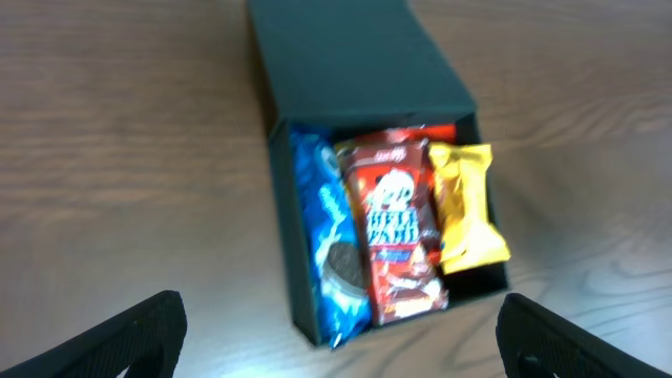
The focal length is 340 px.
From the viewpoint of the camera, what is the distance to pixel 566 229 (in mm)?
470

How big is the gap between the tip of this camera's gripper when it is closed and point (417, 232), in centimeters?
17.9

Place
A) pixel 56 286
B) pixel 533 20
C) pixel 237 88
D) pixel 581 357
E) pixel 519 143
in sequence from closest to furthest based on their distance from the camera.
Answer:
pixel 581 357, pixel 56 286, pixel 237 88, pixel 519 143, pixel 533 20

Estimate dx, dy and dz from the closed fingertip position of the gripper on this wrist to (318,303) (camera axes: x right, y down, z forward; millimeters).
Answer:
(-14, 52, 160)

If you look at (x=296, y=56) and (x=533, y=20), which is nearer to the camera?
(x=296, y=56)

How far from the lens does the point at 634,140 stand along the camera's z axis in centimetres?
55.0

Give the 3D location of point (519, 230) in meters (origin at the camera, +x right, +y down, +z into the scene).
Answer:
(0.235, 0.053, 0.441)

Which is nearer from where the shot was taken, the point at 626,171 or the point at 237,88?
the point at 237,88

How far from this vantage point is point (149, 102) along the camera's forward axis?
0.310 metres

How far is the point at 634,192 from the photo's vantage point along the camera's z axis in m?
0.533

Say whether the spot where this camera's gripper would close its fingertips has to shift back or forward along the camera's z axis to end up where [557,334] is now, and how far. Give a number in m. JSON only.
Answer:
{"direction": "back", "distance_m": 0.026}

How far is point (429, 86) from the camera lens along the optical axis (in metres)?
0.335

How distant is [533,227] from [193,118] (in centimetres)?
43.3

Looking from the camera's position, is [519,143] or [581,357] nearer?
[581,357]

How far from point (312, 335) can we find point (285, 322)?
0.068 meters

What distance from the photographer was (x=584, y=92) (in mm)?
523

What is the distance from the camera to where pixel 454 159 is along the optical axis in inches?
12.32

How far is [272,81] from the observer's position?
0.284 m

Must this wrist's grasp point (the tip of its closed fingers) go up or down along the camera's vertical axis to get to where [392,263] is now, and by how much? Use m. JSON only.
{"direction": "down", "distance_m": 0.024}

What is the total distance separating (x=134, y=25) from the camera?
1.029 feet

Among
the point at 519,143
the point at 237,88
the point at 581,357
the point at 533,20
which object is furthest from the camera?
the point at 533,20

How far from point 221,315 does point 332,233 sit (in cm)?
13.6

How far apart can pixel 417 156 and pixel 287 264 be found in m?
0.160

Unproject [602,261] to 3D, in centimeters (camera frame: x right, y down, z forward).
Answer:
(37.9, 10.4, 48.6)

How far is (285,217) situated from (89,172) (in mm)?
169

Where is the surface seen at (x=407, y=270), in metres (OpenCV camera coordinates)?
(0.055, 0.064, 0.269)

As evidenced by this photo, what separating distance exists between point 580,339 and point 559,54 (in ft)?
1.918
